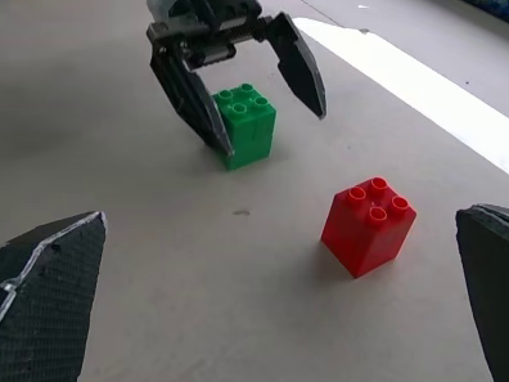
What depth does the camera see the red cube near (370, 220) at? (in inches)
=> 9.5 in
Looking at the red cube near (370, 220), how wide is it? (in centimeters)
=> 4.6 cm
